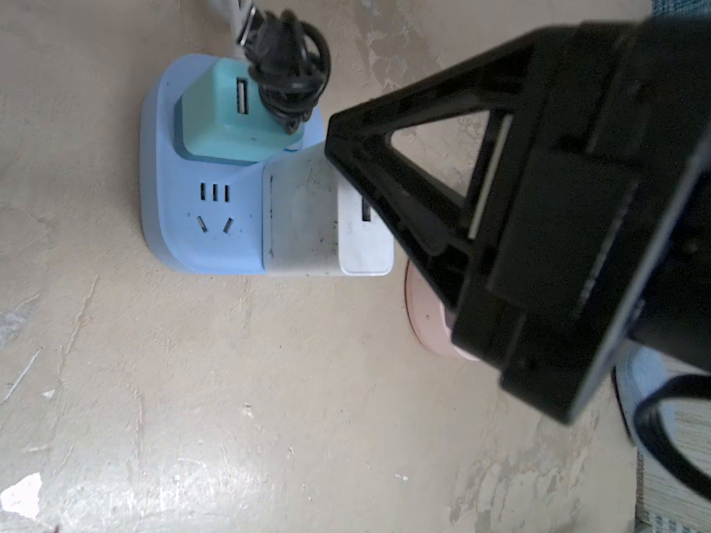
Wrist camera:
The z-distance from the camera to the teal plug located at (221, 117) is 6.1 inches.
Ranking the point at (380, 333) and the point at (93, 274) by depth, the farther comes out as the point at (380, 333).
The camera sees the point at (593, 114) at a depth of 3.9 inches.
Between the point at (169, 417) and the point at (19, 193), the greater distance from the camera belongs to the point at (169, 417).
